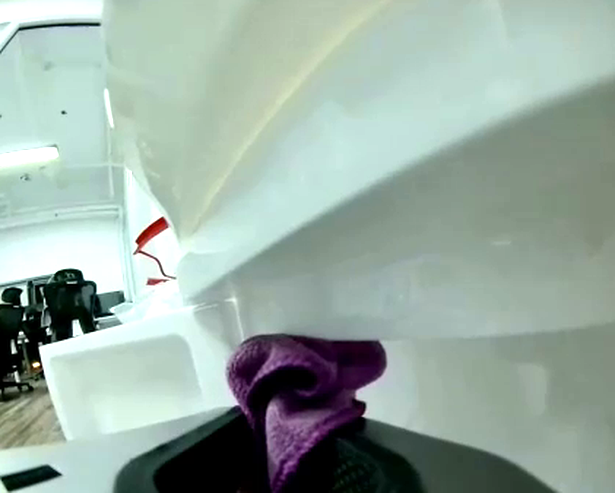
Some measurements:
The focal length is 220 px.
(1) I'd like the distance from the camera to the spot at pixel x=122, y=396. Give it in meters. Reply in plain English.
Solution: By my estimate, the spot at pixel x=122, y=396 is 0.148m from the camera.
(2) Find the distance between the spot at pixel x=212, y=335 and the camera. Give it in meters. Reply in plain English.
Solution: From where the picture was taken, the spot at pixel x=212, y=335 is about 0.119m away.
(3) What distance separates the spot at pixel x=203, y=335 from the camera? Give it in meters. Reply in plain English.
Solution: The camera sees the spot at pixel x=203, y=335 at a depth of 0.119m.
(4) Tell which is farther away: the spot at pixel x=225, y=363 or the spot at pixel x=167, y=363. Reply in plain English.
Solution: Comparing how far the spot at pixel x=225, y=363 and the spot at pixel x=167, y=363 are from the camera, the farther is the spot at pixel x=167, y=363.
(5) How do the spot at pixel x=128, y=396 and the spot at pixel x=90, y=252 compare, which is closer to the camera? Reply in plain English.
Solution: Of the spot at pixel x=128, y=396 and the spot at pixel x=90, y=252, the camera is closer to the spot at pixel x=128, y=396.
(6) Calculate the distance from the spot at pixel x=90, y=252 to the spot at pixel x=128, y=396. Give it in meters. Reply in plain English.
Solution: The spot at pixel x=90, y=252 and the spot at pixel x=128, y=396 are 4.515m apart.
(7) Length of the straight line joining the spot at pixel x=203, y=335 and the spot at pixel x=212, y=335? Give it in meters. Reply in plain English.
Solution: A string stretched from the spot at pixel x=203, y=335 to the spot at pixel x=212, y=335 would measure 0.006m.
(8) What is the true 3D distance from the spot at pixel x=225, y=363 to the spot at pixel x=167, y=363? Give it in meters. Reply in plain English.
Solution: The straight-line distance between the spot at pixel x=225, y=363 and the spot at pixel x=167, y=363 is 0.085m.
